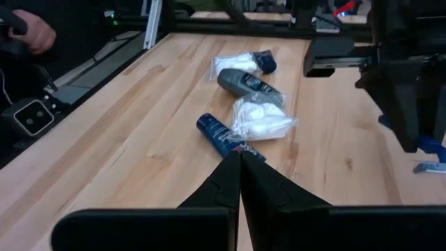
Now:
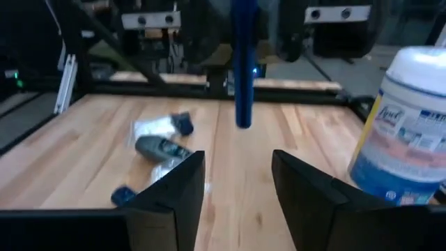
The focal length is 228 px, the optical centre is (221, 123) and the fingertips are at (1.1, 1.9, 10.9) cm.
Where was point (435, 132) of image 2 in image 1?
out of view
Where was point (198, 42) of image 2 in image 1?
out of view
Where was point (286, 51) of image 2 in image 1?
out of view
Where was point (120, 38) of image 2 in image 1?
out of view
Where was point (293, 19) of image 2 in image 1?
out of view
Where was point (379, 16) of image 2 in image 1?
out of view
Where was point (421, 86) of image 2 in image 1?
out of view
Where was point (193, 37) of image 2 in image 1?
out of view
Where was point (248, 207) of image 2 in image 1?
[336, 150]
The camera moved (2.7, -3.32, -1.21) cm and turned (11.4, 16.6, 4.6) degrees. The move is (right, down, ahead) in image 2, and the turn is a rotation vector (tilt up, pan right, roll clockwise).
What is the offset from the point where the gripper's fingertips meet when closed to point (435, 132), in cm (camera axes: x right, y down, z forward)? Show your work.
Same point in image 1: out of view, so can't triangulate
Depth by eye ≈ 24.9 cm
Right of the camera ≈ 23.7 cm
Down from the camera ≈ 0.9 cm
From the fingertips = (right, down, depth) − fingertips = (23.7, 0.9, 24.9) − (1.1, 1.9, 10.9) = (22.6, -1.0, 14.0) cm
Between the fingers? no
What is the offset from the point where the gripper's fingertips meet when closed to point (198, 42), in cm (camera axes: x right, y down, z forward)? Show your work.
Same point in image 1: out of view, so can't triangulate
Depth by eye ≈ 14.8 cm
Right of the camera = (x − centre x) × depth ÷ focal length = (198 − 221) × 14.8 ÷ 228 = -1.5 cm
Down from the camera = (y − centre y) × depth ÷ focal length = (42 − 123) × 14.8 ÷ 228 = -5.3 cm
From the fingertips = (right, down, depth) − fingertips = (-1.5, -5.3, 14.8) − (1.1, 1.9, 10.9) = (-2.6, -7.2, 3.9) cm
Between the fingers? no
